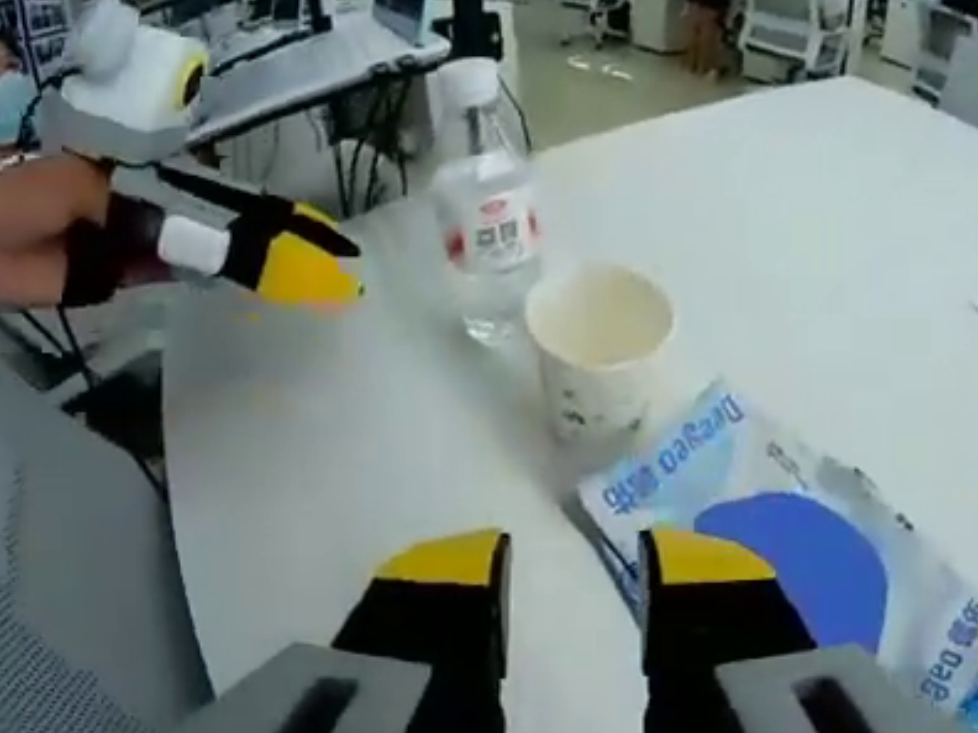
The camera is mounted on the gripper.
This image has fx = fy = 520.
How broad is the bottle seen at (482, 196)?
A grasp on the bottle seen at (482, 196) requires a jaw opening of about 5.2 centimetres.
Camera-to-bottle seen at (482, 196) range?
The z-distance from the camera to the bottle seen at (482, 196) is 26.4 centimetres.
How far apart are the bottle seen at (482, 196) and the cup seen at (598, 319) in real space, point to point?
The distance separating the bottle seen at (482, 196) and the cup seen at (598, 319) is roughly 8.7 centimetres.
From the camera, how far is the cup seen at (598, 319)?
The camera's distance to the cup seen at (598, 319) comes out to 25.5 centimetres.
